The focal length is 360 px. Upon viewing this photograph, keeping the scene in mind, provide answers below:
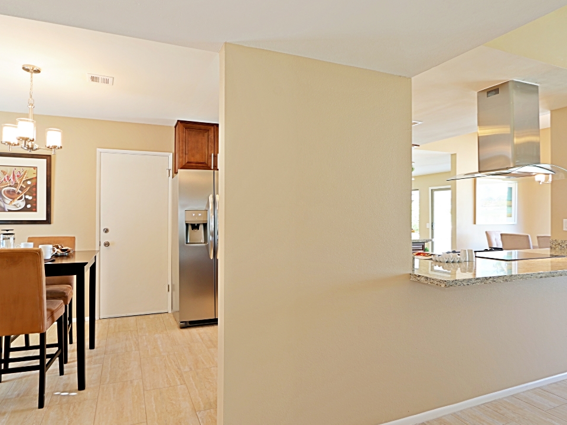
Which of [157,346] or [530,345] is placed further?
[157,346]

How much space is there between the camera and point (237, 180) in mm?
1772

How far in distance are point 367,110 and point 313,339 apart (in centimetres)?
133

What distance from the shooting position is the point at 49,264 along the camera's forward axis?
93.9 inches

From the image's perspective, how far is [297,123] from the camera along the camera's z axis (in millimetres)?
1906

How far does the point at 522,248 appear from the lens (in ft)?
18.9

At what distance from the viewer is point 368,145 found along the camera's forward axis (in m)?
2.11

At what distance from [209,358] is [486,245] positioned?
5.90 m

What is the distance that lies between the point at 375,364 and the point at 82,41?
2716 millimetres

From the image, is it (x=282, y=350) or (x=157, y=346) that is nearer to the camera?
(x=282, y=350)

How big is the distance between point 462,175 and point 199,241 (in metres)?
2.74

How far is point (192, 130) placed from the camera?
420cm

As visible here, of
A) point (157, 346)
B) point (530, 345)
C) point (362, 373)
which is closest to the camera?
point (362, 373)

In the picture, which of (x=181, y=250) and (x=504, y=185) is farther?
(x=504, y=185)

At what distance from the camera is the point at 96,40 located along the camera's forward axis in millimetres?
2240

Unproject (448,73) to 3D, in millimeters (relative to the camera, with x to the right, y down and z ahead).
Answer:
(1136, -964, 2552)

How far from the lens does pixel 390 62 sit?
205 cm

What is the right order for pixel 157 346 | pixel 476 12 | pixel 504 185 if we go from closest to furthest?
pixel 476 12 < pixel 157 346 < pixel 504 185

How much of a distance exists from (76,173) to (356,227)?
3477 mm

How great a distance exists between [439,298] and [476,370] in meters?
0.57

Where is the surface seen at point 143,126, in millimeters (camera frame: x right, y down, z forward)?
(-1760, -1081, 4349)

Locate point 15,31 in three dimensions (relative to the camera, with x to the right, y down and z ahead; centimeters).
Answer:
(-165, -111, 209)

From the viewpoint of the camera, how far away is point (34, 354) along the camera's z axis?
294 cm
